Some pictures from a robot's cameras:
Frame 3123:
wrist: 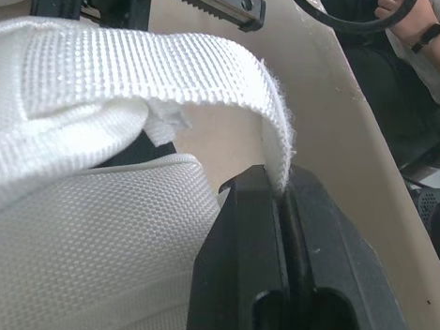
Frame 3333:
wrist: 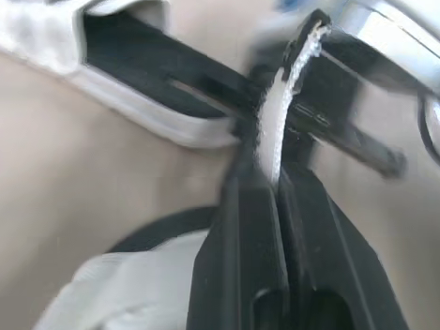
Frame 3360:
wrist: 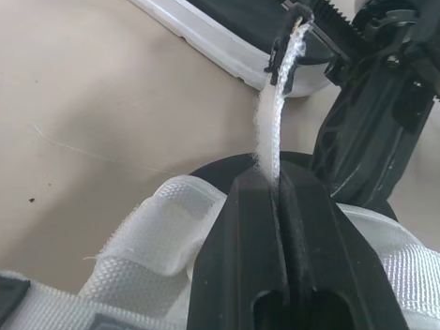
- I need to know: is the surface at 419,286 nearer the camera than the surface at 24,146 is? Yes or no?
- Yes
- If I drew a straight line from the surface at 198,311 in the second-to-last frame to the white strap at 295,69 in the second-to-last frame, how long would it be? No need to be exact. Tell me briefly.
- Roughly 0.07 m.
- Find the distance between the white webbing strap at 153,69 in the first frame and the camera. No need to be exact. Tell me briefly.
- About 0.07 m from the camera.
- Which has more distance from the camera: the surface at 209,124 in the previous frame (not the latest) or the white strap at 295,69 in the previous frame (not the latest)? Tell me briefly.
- The surface at 209,124 in the previous frame (not the latest), I'd say.
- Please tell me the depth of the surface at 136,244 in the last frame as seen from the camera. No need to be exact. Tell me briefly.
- Roughly 0.10 m from the viewpoint.
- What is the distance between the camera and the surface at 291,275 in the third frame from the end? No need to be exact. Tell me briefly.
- About 0.06 m from the camera.
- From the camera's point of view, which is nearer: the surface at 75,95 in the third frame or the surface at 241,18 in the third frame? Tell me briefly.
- The closer one is the surface at 75,95 in the third frame.
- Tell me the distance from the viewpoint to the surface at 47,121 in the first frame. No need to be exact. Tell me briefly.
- The surface at 47,121 in the first frame sits about 0.06 m away.
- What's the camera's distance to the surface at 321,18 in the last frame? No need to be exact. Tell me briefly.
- I'd estimate 0.14 m.
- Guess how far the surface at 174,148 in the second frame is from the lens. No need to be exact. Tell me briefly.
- Maybe 0.23 m.
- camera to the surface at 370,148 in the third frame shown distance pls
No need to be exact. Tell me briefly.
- 0.12 m.
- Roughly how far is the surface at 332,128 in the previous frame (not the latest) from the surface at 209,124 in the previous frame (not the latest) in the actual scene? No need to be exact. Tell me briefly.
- My estimate is 0.09 m.
